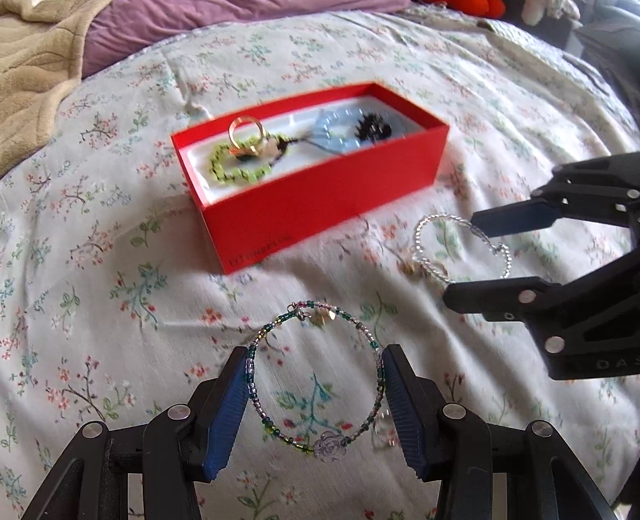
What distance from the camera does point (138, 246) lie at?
0.622 feet

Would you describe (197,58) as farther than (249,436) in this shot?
Yes

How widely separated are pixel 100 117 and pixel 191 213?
0.812 ft

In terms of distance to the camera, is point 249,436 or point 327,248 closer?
point 249,436

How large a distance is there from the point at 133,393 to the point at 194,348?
47 mm

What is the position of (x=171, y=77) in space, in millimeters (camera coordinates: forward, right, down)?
(309, -191, -237)

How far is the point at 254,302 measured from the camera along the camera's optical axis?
0.560 feet

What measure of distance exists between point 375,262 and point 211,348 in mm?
109

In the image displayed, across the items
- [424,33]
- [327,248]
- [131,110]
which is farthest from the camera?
[424,33]

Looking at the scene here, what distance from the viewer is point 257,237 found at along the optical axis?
174 millimetres

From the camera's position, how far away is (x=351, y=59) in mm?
367

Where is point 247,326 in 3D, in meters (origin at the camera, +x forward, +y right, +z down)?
(0.162, -0.040, 0.036)

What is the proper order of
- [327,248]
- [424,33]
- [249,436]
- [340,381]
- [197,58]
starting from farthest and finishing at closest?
[424,33] → [197,58] → [327,248] → [340,381] → [249,436]

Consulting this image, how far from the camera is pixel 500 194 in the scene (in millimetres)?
223

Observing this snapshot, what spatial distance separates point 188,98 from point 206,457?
370mm

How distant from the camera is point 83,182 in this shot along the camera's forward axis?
235 mm

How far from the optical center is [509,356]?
5.86 inches

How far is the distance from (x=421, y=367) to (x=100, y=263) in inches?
8.93

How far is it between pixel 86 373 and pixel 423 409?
19.0cm

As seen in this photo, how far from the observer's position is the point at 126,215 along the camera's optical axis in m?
0.209

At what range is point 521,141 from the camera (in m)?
0.277

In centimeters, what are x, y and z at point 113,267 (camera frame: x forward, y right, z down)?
(18.2, -14.7, 0.4)
